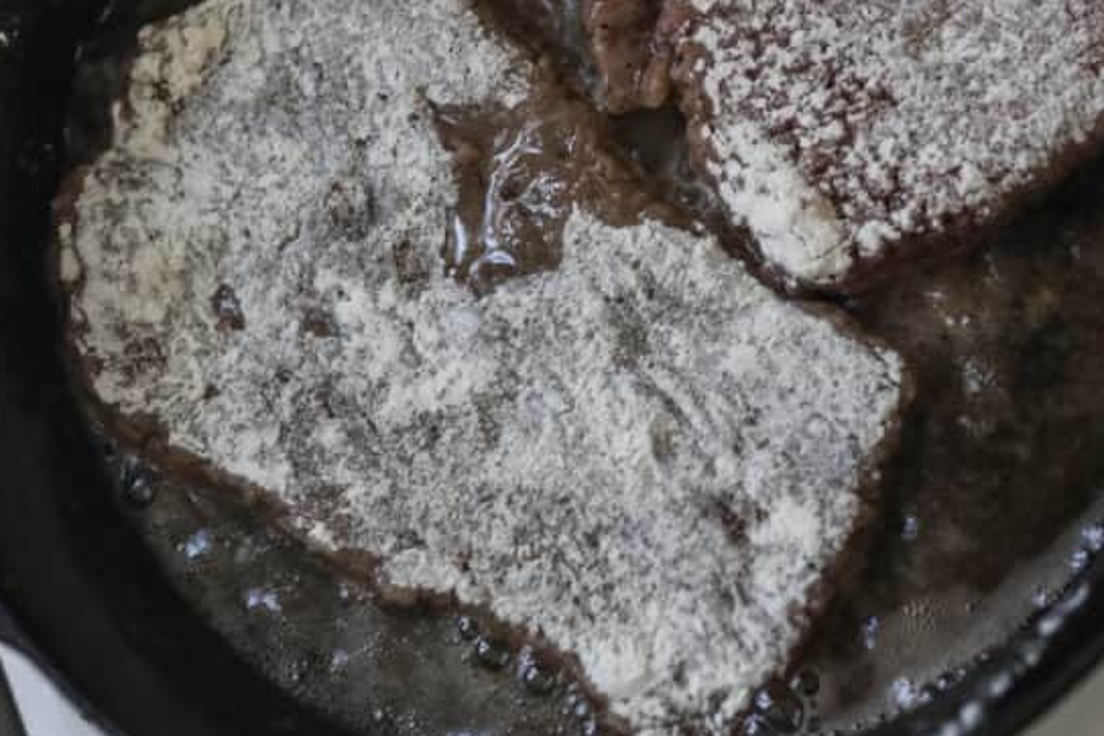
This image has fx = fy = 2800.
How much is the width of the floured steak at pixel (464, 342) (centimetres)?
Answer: 9.0 centimetres
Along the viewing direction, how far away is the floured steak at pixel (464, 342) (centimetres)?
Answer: 51.6 centimetres
